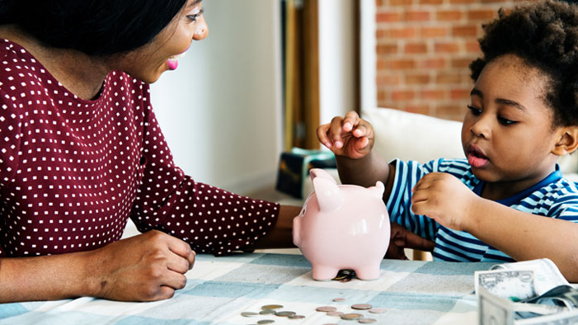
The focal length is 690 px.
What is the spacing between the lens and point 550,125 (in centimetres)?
116

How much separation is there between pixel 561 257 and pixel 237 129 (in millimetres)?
3532

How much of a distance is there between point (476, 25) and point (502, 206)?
3736 mm

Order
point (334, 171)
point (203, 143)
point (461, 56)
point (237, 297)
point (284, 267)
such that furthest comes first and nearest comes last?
point (461, 56) > point (203, 143) > point (334, 171) > point (284, 267) > point (237, 297)

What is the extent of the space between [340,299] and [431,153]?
105cm

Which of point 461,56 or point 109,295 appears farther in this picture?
point 461,56

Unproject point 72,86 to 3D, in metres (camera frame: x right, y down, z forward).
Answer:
(-0.32, -0.11, 1.02)

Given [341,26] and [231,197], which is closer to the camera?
[231,197]

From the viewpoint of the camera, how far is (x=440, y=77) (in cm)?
461

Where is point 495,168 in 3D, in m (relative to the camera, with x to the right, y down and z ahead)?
(0.35, 0.01, 1.17)

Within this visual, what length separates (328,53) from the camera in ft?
16.1

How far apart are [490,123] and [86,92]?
651 mm

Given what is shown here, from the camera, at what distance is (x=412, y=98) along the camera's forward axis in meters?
4.69

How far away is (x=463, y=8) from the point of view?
451 cm

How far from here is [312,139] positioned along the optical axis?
16.8 feet

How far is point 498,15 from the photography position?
4.32 ft

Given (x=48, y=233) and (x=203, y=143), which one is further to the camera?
(x=203, y=143)

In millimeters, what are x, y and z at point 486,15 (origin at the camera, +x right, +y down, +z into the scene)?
(1282, -958, 4495)

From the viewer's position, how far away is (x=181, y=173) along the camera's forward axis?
1228 mm

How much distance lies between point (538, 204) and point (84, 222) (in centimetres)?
73

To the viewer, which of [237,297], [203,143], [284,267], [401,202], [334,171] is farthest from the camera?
[203,143]

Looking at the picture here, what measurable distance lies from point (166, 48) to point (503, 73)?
57cm

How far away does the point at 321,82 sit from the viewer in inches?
192
